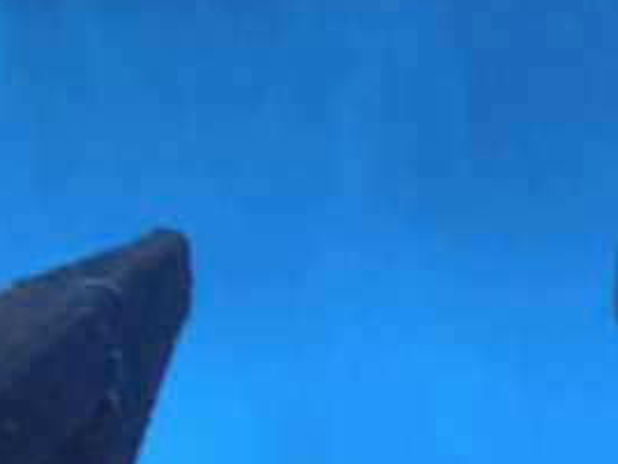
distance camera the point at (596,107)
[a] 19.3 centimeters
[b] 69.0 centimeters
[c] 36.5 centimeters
[a] 19.3 centimeters
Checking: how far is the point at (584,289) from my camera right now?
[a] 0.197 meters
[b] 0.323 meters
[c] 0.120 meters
[a] 0.197 meters
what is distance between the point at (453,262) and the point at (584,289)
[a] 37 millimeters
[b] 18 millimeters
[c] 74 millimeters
[b] 18 millimeters
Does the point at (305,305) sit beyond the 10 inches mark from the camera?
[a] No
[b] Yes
[a] No
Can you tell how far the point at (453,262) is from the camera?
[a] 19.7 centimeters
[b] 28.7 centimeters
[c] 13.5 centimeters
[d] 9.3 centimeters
[a] 19.7 centimeters
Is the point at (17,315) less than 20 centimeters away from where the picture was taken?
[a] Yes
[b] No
[a] Yes
